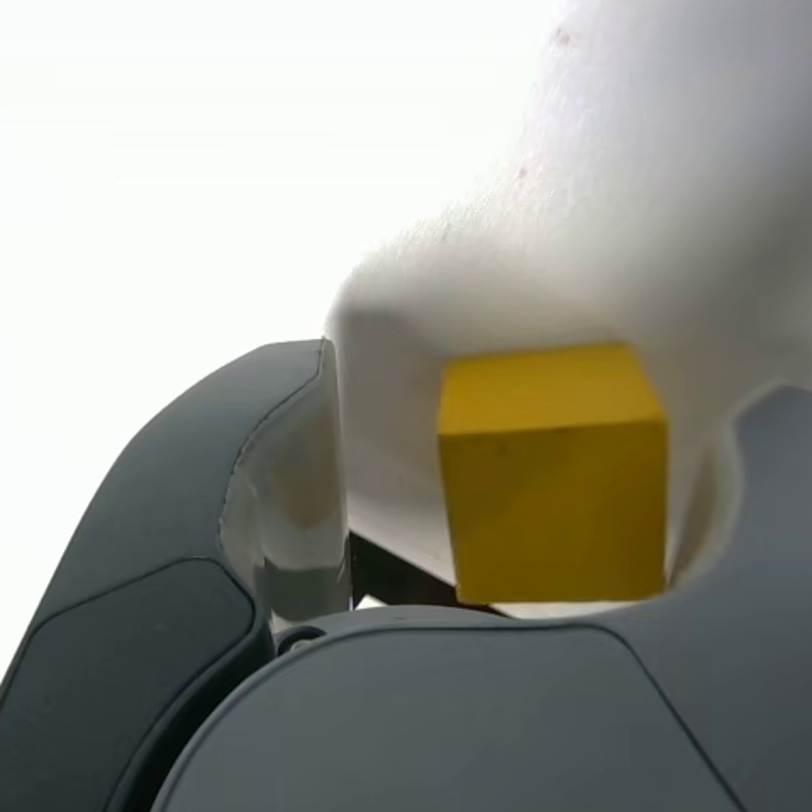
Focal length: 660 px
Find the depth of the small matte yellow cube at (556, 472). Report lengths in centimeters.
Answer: The camera is 12.1cm from the small matte yellow cube at (556, 472).
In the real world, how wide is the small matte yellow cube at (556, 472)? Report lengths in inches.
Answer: Around 1.6in, I'd say.
